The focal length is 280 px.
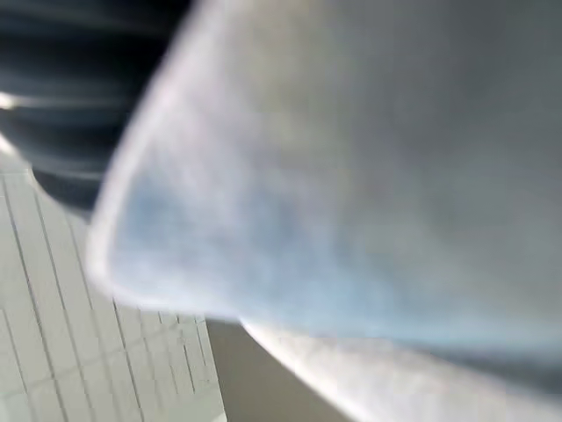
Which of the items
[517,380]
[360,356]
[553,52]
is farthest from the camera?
[360,356]

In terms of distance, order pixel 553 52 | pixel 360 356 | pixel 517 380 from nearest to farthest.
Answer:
pixel 553 52, pixel 517 380, pixel 360 356

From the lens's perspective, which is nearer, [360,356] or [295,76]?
[295,76]

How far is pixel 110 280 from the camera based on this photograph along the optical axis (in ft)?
0.300

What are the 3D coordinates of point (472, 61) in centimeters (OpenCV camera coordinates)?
(4.5, -3.5, 6.0)

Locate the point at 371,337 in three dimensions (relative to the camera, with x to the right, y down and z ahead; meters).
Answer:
(0.027, 0.029, 0.072)

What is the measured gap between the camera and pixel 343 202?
0.065 m

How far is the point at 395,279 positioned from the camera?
67 mm

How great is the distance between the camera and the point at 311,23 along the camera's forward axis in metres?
0.071

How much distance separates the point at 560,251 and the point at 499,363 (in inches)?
1.32

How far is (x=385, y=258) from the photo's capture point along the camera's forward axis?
67 mm

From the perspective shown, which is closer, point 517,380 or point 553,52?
point 553,52

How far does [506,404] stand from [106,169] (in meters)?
0.128

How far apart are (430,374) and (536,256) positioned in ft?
0.172

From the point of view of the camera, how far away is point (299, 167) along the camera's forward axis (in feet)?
0.209

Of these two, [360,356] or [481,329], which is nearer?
[481,329]

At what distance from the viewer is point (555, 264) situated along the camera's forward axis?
2.84 inches

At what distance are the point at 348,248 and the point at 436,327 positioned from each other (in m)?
0.030

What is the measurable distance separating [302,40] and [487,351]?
0.306ft

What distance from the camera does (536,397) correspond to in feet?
0.238

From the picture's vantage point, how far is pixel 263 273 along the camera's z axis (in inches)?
2.83

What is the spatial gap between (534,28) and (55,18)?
0.099 m

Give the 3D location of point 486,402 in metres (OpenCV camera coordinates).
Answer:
(0.063, 0.051, 0.079)
